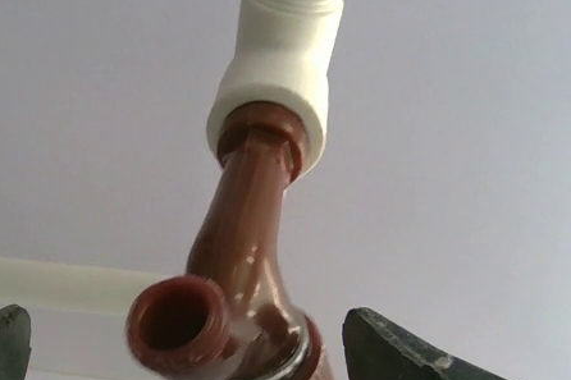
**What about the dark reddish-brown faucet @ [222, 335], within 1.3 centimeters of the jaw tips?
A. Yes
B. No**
B

